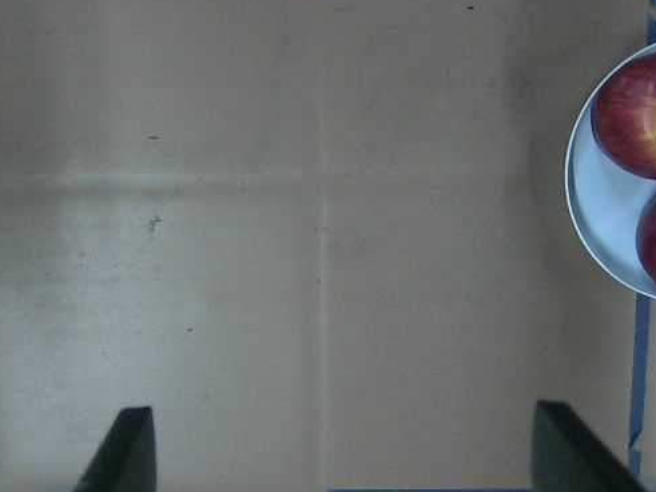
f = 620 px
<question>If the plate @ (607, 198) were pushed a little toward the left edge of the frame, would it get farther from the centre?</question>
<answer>no</answer>
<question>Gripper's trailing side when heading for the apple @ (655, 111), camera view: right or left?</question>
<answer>left</answer>
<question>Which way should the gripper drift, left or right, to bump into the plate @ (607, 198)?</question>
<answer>right</answer>
